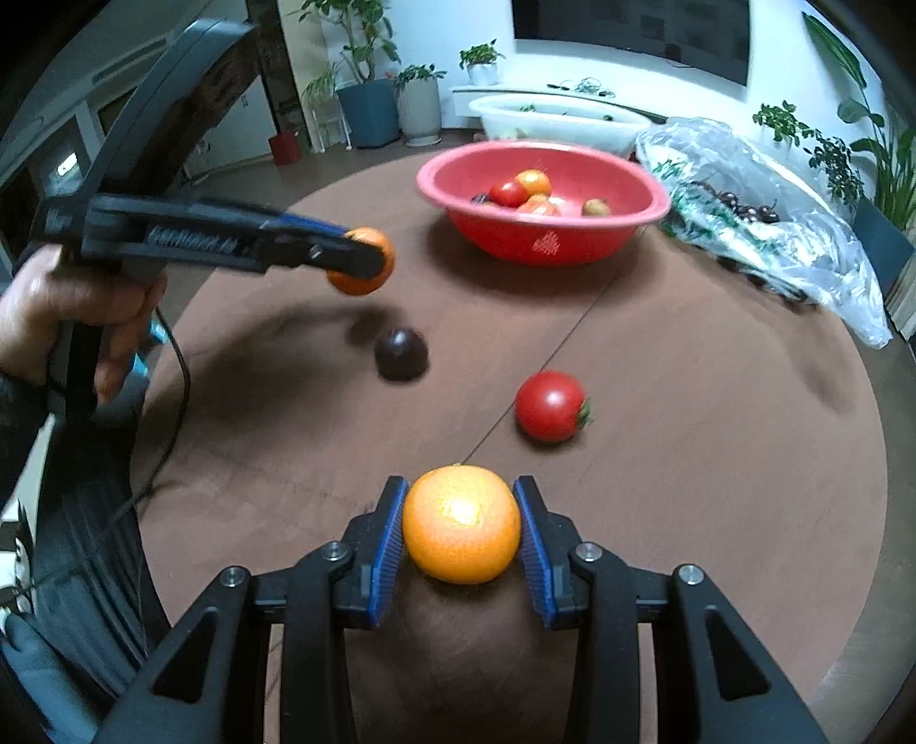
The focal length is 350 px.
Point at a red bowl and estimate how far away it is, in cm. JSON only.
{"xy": [580, 174], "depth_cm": 27.5}
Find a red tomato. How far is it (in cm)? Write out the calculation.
Position in the image: (551, 404)
Edges: (538, 372), (564, 440)
Span in the image = √((564 - 538)² + (440 - 372)²) = 73 px
Physical span ≈ 3.2 cm
Depth = focal length · physical span / span in the image = 350 · 3.2 / 73 = 15.3 cm
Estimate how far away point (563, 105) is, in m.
0.38
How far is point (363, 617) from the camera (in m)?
0.06
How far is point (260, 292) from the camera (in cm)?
25.9
